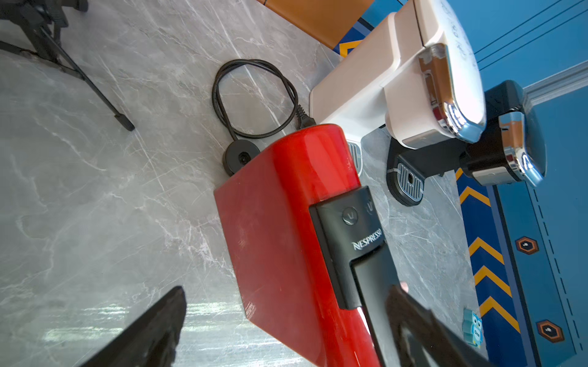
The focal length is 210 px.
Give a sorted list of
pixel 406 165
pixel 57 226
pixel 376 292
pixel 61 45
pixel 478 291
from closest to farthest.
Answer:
1. pixel 376 292
2. pixel 57 226
3. pixel 61 45
4. pixel 406 165
5. pixel 478 291

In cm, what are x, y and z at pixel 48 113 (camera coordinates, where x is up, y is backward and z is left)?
(7.1, -23.2, 27.1)

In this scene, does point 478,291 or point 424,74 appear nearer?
point 424,74

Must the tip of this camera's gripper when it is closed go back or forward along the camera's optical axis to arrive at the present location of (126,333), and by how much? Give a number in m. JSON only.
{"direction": "back", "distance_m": 0.030}

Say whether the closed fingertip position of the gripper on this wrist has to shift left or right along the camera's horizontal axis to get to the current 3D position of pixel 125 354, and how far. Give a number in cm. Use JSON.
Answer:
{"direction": "left", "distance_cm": 4.6}

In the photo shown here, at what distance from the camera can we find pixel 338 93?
1.191 feet

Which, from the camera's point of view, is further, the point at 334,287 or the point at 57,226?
the point at 57,226

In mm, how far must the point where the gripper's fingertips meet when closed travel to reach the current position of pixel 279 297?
123

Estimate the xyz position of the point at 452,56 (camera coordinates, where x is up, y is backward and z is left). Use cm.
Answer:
(13.1, -23.1, -18.5)

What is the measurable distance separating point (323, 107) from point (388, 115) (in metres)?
0.128

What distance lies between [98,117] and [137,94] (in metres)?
0.055

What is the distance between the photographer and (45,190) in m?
0.217

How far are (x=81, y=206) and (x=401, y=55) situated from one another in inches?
16.58

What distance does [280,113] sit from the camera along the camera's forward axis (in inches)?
15.59

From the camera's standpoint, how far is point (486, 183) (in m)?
0.381

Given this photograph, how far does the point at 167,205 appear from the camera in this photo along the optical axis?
10.53 inches

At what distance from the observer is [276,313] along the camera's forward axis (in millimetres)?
214

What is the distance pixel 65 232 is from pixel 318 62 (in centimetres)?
51.6

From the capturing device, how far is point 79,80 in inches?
9.97

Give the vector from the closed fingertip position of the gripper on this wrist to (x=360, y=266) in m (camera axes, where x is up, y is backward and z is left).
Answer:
(-0.007, -0.050, -0.052)

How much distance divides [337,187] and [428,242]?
51.6cm

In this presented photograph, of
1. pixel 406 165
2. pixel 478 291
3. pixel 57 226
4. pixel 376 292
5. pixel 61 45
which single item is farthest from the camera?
pixel 478 291

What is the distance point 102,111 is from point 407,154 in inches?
22.98

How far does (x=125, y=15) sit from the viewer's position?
0.297 m

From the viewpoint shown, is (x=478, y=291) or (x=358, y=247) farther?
(x=478, y=291)

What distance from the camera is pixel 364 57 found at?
321 millimetres

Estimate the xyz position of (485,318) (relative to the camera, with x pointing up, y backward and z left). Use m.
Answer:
(-0.396, -0.627, -0.604)
